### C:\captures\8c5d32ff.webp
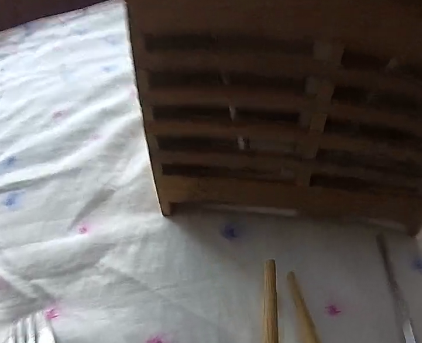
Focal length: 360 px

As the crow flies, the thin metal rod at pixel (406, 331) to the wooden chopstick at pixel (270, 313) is 6.5 centimeters.
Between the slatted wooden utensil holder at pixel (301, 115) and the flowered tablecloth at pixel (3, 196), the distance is 18.0 centimeters.
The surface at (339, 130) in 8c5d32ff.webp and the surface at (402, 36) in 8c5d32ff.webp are 4.8 centimeters apart.
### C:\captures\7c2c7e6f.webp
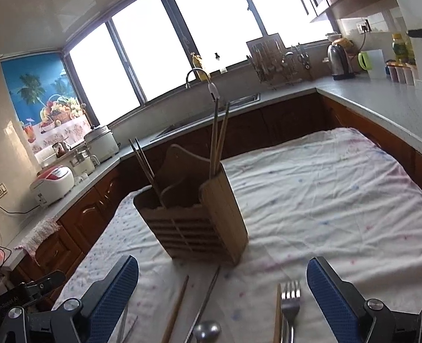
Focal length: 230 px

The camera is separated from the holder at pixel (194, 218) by 30.9 centimeters.
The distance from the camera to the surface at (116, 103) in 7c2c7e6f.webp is 223.2 centimeters.
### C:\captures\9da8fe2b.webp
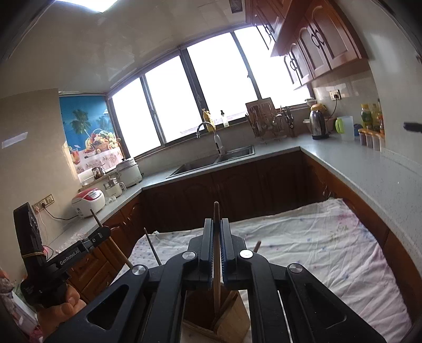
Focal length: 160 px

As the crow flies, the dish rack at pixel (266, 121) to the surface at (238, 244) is 149.0 centimeters.
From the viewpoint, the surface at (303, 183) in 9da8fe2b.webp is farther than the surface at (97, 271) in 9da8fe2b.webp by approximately 37.8 centimeters.
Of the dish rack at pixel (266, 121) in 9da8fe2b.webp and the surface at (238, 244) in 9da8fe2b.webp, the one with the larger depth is the dish rack at pixel (266, 121) in 9da8fe2b.webp.
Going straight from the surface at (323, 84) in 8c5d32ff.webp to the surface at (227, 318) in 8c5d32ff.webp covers 10.1 centimeters.
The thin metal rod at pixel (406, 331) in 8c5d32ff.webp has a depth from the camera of 13.1 centimeters.
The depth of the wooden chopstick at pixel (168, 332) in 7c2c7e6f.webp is 24.7 centimeters.
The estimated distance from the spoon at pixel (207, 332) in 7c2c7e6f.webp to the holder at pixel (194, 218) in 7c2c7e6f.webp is 15.6 centimeters.
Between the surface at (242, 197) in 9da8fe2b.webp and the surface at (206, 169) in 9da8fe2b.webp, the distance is 36.9 centimeters.
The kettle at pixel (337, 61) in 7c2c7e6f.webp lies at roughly 109.5 centimeters from the camera.
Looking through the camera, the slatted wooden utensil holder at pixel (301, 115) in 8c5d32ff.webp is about 13.6 centimeters away.
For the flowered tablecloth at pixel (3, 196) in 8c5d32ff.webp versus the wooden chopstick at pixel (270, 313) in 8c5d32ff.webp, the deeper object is the flowered tablecloth.
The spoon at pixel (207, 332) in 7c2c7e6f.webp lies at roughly 23.0 centimeters from the camera.
